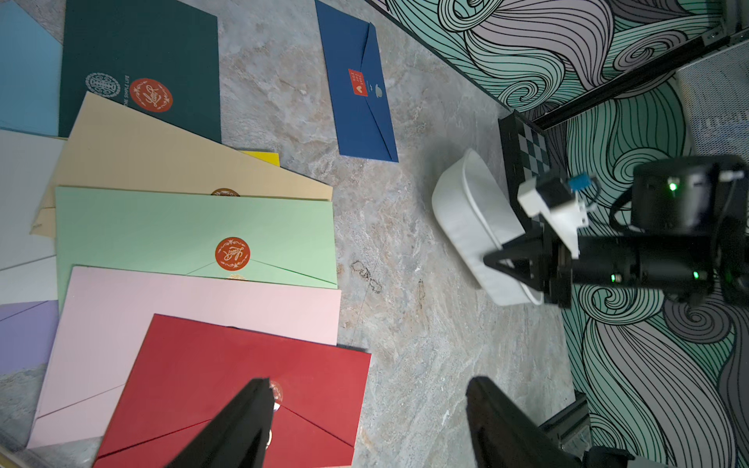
Prompt: Along the approach direction, how far must the gripper still advance to reach the fanned coloured paper sealed envelopes at (193, 240)? Spell it out.
Response: Fifteen centimetres.

Prompt: Checking alignment with the fanned coloured paper sealed envelopes at (193, 240): does the arm go left or right?
Response: Left.

